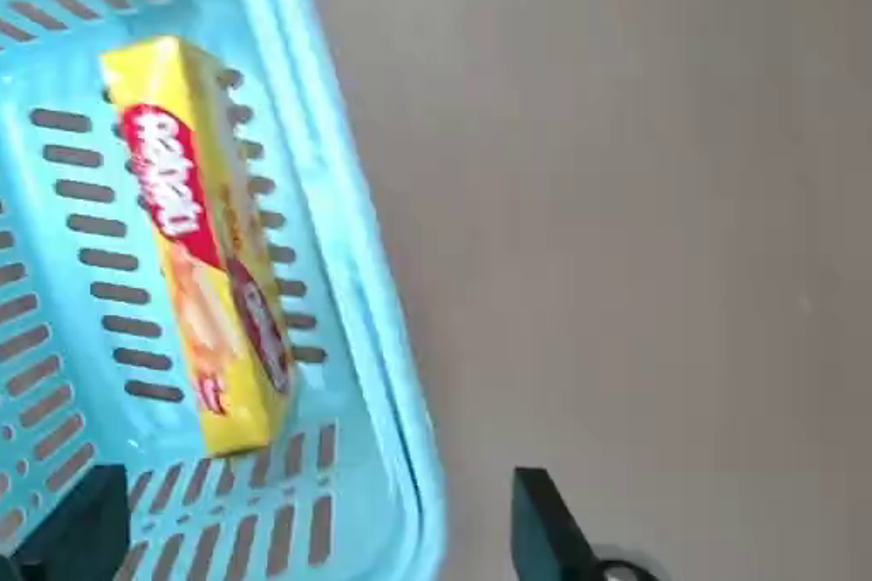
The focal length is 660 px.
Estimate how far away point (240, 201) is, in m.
0.361
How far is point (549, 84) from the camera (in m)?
0.387
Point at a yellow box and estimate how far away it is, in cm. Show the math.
Location: (169, 92)
Edges: (155, 40), (266, 444)
Apparent size = √((266 - 155)² + (444 - 40)²) = 419 px
Actual size ≈ 19.5 cm
Distance = focal length · actual size / apparent size = 660 · 19.5 / 419 = 30.7 cm
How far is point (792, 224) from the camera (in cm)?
39.8
